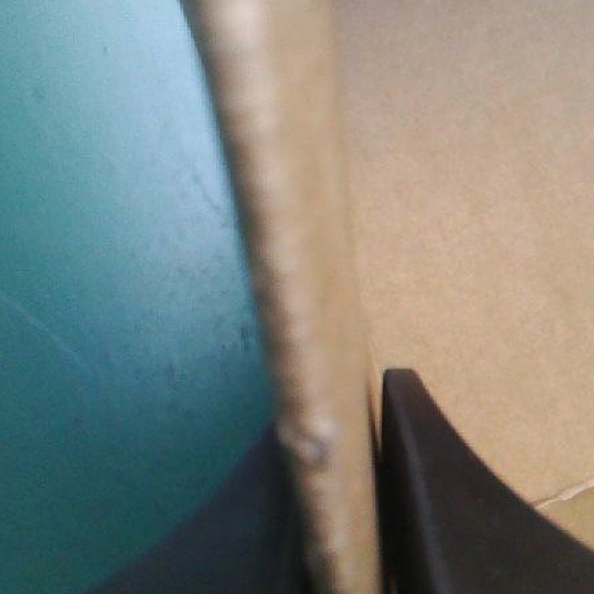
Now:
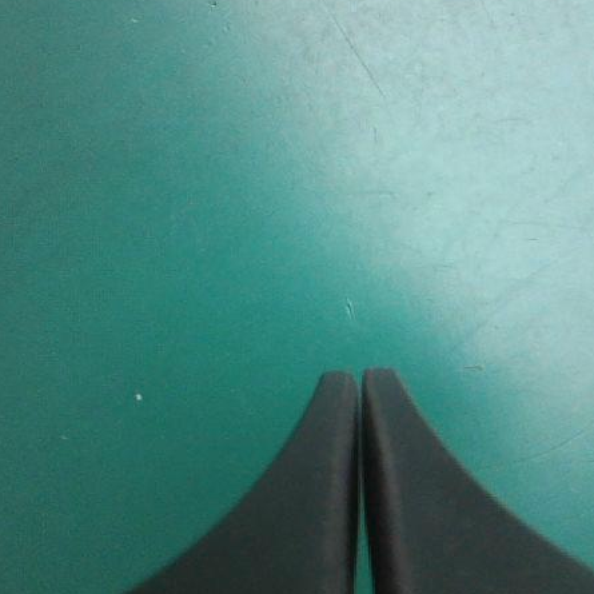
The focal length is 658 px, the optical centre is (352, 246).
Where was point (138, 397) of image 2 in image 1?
out of view
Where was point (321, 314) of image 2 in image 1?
out of view
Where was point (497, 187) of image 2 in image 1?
out of view
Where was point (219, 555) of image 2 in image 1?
on the gripper
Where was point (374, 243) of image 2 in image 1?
out of view
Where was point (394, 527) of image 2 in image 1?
on the gripper
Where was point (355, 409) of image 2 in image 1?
on the gripper
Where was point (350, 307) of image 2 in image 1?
out of view
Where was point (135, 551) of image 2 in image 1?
out of view
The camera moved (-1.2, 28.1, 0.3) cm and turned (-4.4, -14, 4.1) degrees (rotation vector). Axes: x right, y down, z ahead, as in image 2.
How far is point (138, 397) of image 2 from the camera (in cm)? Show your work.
In image 1: out of view, so can't triangulate
Estimated depth ≈ 25.1 cm
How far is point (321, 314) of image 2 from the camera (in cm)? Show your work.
In image 1: out of view, so can't triangulate
Estimated depth ≈ 24.9 cm
